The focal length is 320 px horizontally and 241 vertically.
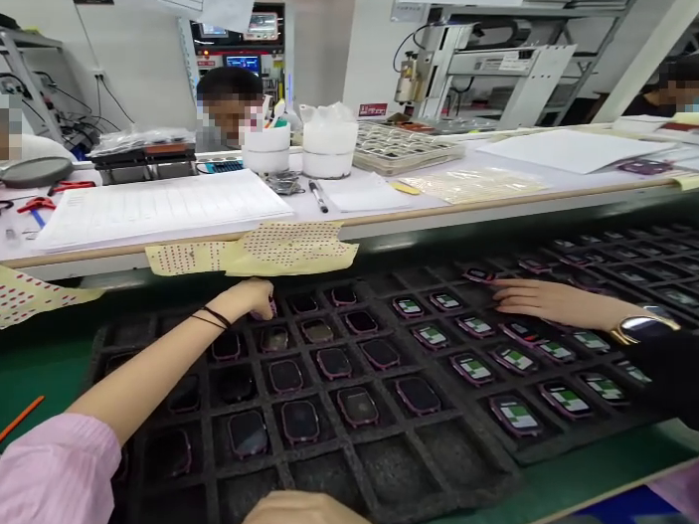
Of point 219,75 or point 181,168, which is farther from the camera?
point 219,75

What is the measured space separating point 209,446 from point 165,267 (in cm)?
25.4

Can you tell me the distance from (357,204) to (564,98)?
16.391 ft

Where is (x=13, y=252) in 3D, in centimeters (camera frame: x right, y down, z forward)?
(-35.1, -0.9, 26.3)

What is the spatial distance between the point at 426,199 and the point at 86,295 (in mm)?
497

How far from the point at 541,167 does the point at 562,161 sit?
74 millimetres

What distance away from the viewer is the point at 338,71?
2.797 metres

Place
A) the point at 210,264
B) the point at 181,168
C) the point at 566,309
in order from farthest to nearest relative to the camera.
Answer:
the point at 181,168, the point at 566,309, the point at 210,264

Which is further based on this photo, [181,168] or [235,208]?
[181,168]

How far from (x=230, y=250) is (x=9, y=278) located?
244 millimetres

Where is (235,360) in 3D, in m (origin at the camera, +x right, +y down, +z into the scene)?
(-0.156, 0.176, 0.427)

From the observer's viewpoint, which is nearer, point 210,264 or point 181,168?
point 210,264

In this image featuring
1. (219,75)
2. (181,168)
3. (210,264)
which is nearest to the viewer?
(210,264)

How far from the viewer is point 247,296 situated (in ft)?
1.319

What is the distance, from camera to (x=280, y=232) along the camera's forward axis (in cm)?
38.2

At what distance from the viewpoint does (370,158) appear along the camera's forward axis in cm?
58.0

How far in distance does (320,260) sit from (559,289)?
32.3 centimetres

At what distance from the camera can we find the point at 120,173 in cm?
50.4

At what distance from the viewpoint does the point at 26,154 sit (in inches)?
32.32

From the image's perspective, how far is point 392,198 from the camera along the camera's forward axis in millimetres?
470

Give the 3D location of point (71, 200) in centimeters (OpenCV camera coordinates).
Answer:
(-40.0, -11.6, 37.2)

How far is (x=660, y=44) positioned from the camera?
35.47 inches

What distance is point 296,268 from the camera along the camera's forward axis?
1.482ft
